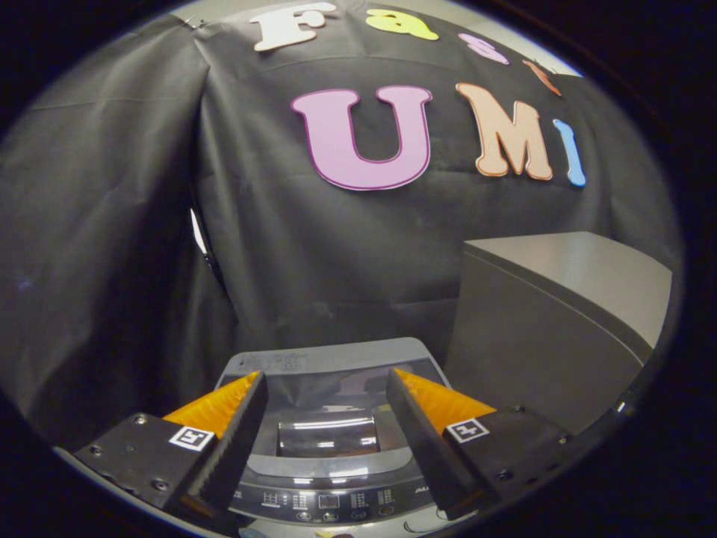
[INFO] Distance (the surface at (202,149), the surface at (349,179)): 257 millimeters
[INFO] Distance (the surface at (178,255), the surface at (488,196)): 531 millimeters
[INFO] Distance (the surface at (367,285), the surface at (248,326)): 235 millimeters
[INFO] depth of the surface at (349,179): 367 millimeters
[INFO] camera depth of the surface at (248,326): 406 millimeters
[INFO] more distant of the surface at (202,149) / the surface at (488,196): the surface at (488,196)
